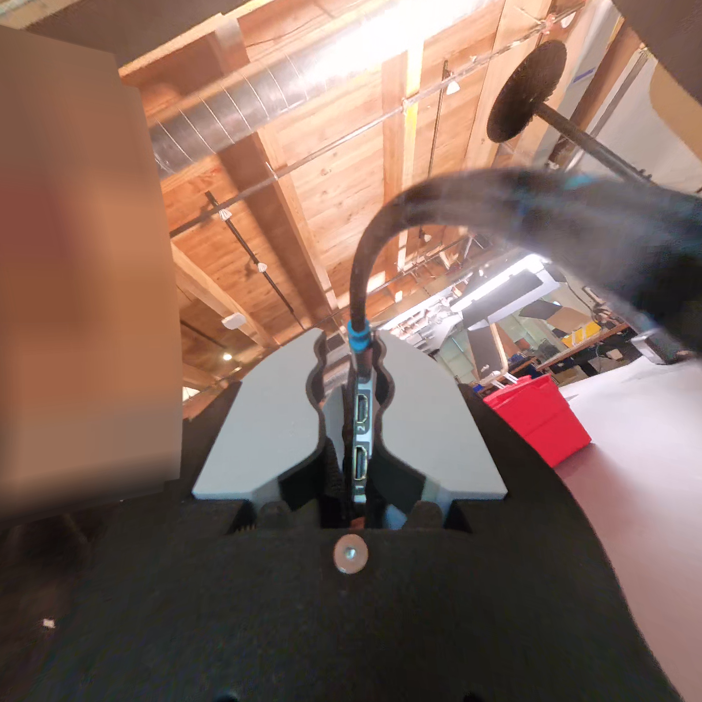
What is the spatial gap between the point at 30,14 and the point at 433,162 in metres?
3.62

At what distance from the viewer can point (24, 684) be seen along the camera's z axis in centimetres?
16.7

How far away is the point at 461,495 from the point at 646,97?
18.813 ft

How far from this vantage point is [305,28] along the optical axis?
6.569 feet

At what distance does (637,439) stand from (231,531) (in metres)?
0.46

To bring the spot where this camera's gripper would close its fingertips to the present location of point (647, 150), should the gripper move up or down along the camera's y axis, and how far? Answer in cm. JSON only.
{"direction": "up", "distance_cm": 248.3}

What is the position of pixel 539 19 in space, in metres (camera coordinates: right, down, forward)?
(1.565, -2.750, 2.441)

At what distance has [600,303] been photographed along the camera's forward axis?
3.12m

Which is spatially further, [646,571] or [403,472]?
[646,571]

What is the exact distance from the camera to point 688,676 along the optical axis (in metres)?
0.12

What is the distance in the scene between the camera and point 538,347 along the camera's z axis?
4730mm

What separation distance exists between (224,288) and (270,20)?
247.3 centimetres

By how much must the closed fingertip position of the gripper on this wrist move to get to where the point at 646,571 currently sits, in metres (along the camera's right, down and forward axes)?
(0.179, 0.142, 0.034)

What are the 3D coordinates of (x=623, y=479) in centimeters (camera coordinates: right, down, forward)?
(26.0, 12.2, 28.1)

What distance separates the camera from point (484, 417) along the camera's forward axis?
0.08 m

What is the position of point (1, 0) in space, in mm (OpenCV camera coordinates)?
(-1412, -1418, 1190)

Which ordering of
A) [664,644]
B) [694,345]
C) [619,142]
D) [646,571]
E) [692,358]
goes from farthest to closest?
[619,142] → [692,358] → [646,571] → [664,644] → [694,345]

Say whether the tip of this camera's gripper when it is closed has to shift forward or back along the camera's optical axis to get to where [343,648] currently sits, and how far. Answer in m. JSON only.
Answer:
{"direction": "back", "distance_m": 0.104}

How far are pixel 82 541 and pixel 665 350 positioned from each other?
0.86 metres

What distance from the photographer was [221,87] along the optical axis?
59.24 inches

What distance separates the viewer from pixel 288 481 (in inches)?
2.63

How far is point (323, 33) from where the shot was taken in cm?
154.7

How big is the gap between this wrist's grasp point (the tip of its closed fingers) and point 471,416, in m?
0.08

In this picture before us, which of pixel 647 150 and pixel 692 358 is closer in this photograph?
pixel 692 358

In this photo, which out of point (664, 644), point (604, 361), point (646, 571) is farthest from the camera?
point (604, 361)

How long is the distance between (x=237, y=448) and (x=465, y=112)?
4.46 meters

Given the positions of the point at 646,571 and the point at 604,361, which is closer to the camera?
the point at 646,571
